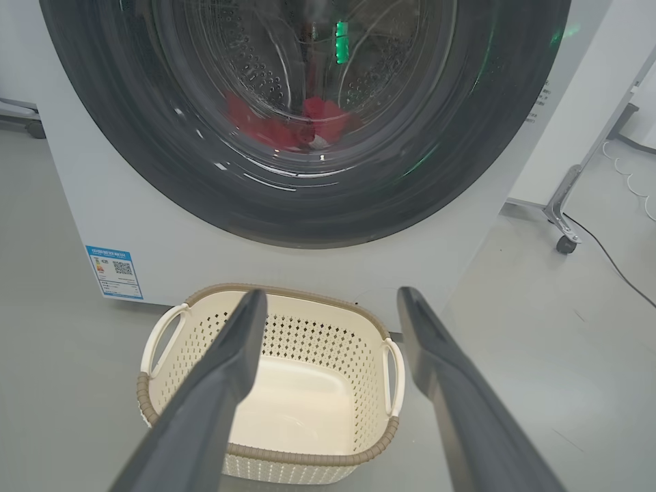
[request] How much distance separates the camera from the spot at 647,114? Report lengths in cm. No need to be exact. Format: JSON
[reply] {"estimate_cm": 229}
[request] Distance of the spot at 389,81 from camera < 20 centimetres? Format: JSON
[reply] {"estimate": false}
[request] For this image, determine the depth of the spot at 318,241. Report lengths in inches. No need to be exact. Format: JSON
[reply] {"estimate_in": 17}
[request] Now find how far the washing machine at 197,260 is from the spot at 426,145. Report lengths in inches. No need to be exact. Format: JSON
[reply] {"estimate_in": 14}
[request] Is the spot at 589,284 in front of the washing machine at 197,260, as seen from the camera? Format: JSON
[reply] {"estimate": false}
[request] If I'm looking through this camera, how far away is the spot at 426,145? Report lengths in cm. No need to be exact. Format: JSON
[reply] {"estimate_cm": 38}
